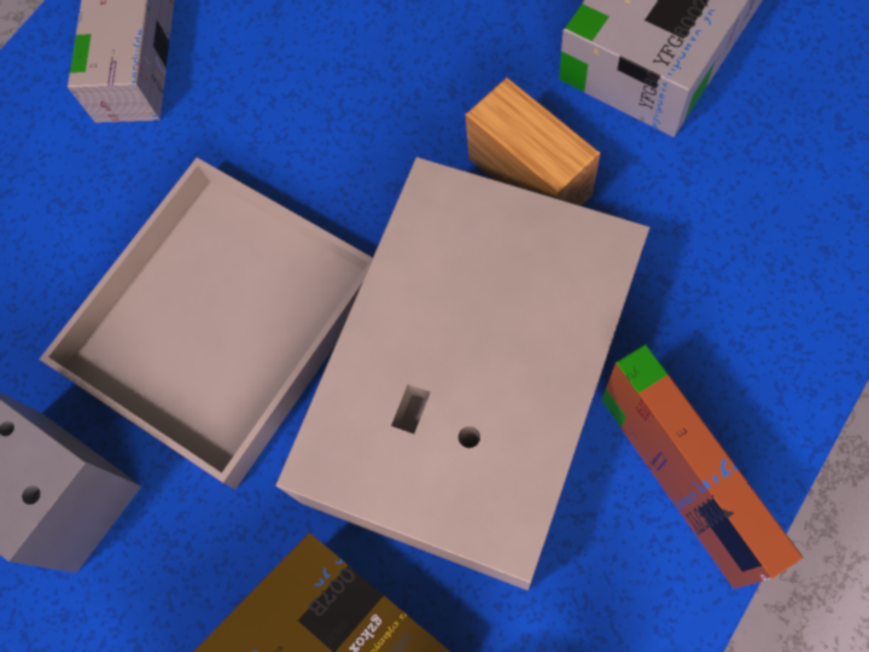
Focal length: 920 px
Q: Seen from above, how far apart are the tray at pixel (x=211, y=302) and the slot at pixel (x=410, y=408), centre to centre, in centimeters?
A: 14
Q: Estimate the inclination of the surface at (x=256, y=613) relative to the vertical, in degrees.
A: 68
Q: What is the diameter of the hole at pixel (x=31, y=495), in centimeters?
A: 1
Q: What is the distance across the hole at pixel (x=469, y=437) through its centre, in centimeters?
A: 1
